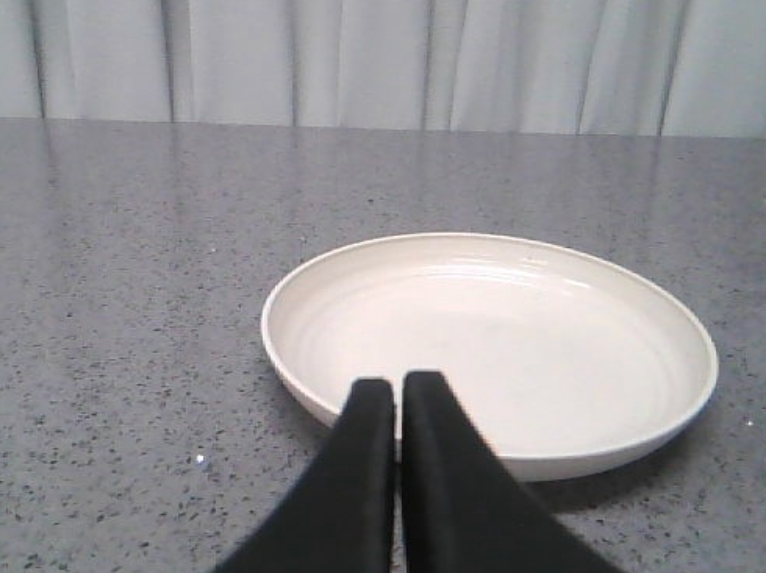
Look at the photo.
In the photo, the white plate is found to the right of the gripper.
